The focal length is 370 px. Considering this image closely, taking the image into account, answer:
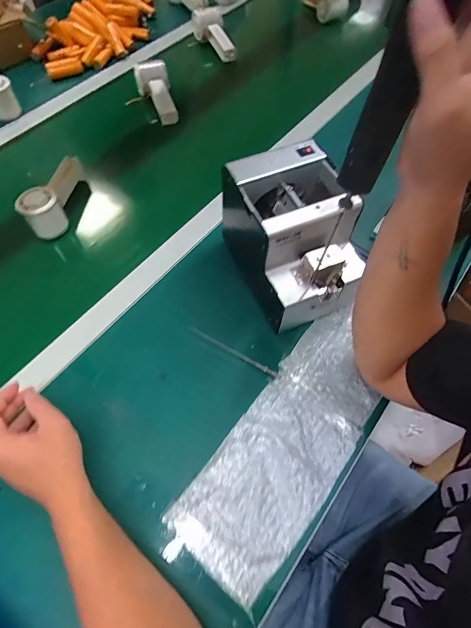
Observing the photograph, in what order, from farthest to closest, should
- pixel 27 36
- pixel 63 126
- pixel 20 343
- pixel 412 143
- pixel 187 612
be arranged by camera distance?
1. pixel 63 126
2. pixel 27 36
3. pixel 20 343
4. pixel 187 612
5. pixel 412 143

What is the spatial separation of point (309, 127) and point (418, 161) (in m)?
0.844

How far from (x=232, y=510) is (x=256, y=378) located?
151 mm

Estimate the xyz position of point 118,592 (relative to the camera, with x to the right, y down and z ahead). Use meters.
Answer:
(-0.099, 0.234, 0.314)

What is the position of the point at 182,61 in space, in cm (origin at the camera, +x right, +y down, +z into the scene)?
(-15.0, -71.5, 105.9)

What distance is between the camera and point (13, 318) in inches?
27.91

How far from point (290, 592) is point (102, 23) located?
1.149 meters

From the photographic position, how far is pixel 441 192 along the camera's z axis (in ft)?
0.924

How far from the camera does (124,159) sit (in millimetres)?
1558

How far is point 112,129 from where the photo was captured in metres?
1.467

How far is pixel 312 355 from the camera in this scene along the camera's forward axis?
484 mm

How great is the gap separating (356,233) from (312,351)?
0.216 meters

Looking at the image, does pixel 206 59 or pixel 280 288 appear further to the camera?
pixel 206 59

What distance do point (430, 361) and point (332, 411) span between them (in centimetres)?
13.6

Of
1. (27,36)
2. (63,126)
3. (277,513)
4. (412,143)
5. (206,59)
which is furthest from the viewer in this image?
(63,126)

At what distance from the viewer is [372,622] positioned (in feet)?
0.891

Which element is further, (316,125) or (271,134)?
(271,134)

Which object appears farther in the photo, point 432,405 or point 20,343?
point 20,343

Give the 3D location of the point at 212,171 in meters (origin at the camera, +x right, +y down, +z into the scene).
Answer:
(-0.088, -0.541, 1.421)

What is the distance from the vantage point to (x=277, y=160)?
0.443 meters

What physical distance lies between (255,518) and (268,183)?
380mm

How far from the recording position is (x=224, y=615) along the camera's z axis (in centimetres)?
36.1

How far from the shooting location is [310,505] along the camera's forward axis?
40.0cm
